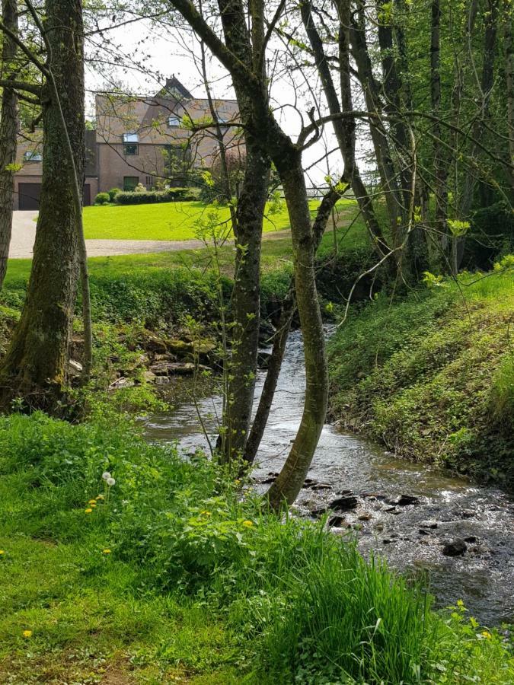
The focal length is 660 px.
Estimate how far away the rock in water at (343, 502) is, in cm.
782.2
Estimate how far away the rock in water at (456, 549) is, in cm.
648.4
